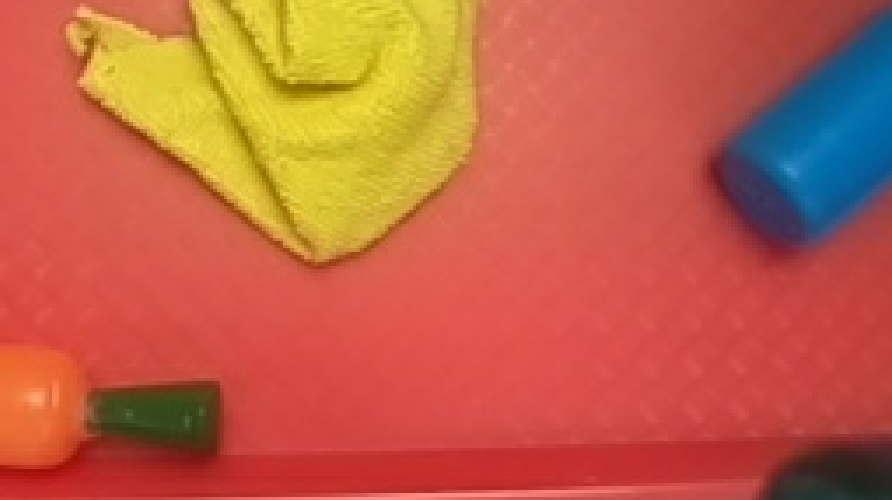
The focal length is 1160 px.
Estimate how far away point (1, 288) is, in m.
0.292
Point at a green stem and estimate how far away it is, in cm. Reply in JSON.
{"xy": [159, 414], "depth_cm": 28.0}
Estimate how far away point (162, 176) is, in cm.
29.4
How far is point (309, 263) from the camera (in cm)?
29.0
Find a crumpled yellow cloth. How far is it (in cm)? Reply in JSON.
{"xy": [313, 47], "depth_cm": 26.2}
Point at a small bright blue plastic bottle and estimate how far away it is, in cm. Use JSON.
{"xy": [886, 92], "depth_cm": 27.8}
